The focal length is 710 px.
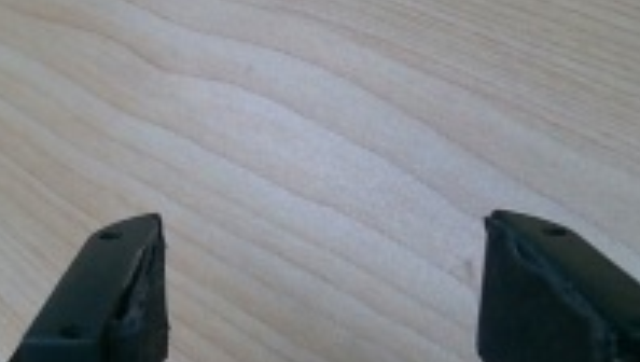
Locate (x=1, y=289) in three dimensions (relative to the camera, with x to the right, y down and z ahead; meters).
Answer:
(-0.074, 0.025, 0.157)

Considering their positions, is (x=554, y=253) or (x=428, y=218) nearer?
(x=554, y=253)

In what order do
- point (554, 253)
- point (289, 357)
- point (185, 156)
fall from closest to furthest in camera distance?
1. point (554, 253)
2. point (289, 357)
3. point (185, 156)

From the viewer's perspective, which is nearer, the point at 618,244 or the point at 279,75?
the point at 618,244

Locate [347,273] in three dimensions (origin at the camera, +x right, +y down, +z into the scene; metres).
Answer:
(0.006, 0.019, 0.148)

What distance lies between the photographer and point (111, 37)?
0.634ft

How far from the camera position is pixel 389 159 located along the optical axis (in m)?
0.16

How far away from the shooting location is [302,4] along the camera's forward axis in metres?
0.19

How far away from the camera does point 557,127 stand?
0.16 metres

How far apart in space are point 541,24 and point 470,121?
0.106 ft

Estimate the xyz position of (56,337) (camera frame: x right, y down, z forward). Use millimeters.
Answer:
(-25, 15, 66)

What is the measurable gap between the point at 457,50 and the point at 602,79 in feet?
0.11

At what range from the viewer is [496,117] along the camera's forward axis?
0.533 ft

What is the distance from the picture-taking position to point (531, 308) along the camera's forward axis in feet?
0.29

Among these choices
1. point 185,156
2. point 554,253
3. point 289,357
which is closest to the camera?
point 554,253

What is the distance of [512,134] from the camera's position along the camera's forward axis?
0.16 m

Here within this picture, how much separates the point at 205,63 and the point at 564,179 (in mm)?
92

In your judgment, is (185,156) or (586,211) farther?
(185,156)

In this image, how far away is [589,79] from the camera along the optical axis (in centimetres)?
16.4

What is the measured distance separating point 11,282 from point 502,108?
4.71 inches

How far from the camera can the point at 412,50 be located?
0.577 feet

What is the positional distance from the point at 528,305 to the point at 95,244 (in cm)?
5.5

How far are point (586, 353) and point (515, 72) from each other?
10.4cm
